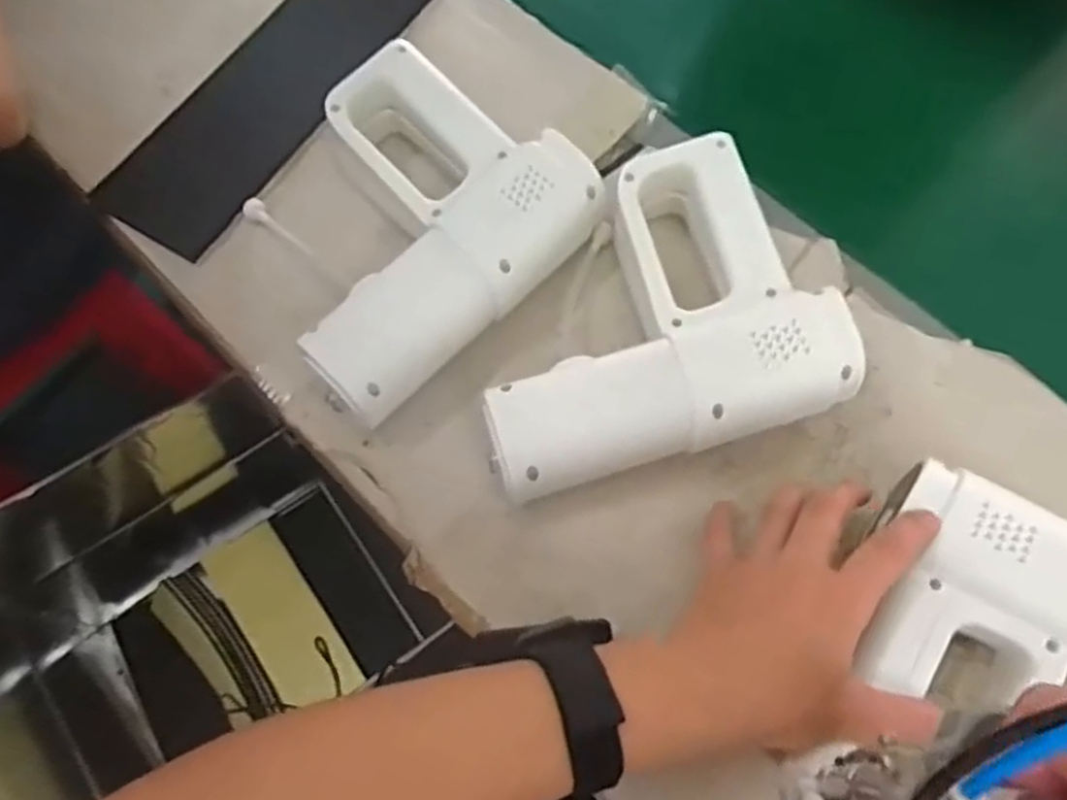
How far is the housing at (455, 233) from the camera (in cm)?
48.1
